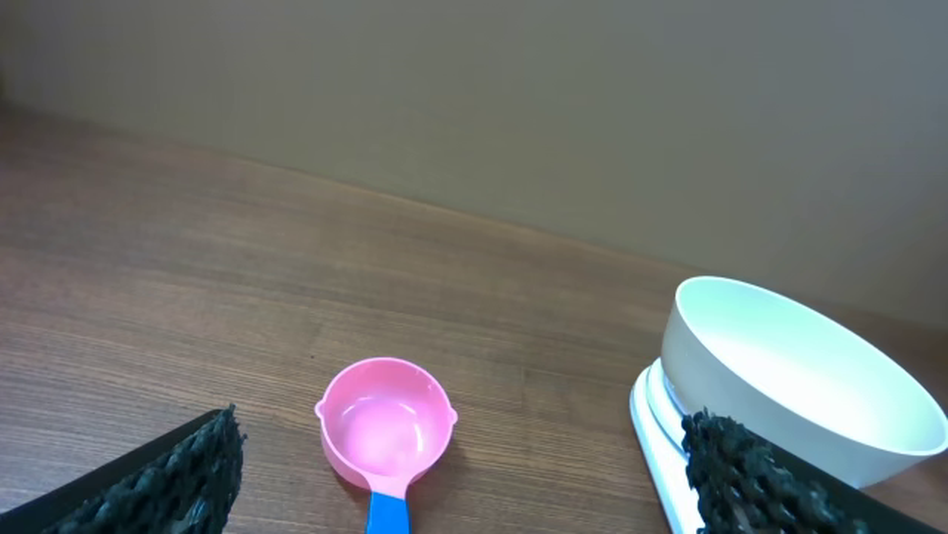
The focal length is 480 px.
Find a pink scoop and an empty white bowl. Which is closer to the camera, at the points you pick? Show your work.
Pink scoop: at (387, 427), depth ≈ 29.5 cm
Empty white bowl: at (800, 381), depth ≈ 36.7 cm
Depths: 29.5 < 36.7
Closer: pink scoop
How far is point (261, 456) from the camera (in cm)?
26.5
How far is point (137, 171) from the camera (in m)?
0.50
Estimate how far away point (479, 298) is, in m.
0.46
